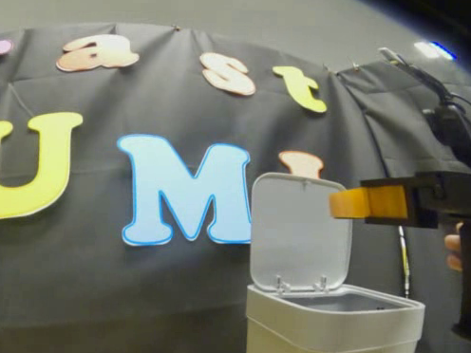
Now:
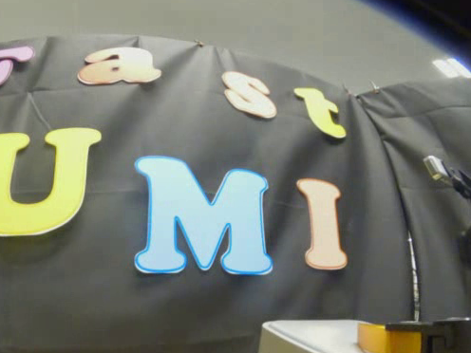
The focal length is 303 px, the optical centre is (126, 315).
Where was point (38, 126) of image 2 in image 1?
[20, 114]
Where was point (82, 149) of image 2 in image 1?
[64, 132]
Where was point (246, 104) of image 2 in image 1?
[225, 83]
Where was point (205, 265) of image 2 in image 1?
[191, 235]
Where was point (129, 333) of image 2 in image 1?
[121, 306]
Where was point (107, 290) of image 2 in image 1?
[97, 266]
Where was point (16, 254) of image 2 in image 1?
[6, 236]
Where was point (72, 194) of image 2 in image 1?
[57, 175]
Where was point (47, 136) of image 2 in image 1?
[30, 122]
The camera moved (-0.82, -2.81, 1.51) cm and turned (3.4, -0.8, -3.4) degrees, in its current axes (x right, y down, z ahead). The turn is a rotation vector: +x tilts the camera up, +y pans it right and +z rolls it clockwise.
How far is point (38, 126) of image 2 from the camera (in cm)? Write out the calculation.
In image 1: (20, 114)
Lens distortion: too large to triangulate
Depth by eye ~ 62.6 cm
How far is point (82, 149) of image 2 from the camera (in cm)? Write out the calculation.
In image 1: (64, 132)
Lens distortion: too large to triangulate
Depth by eye ~ 64.0 cm
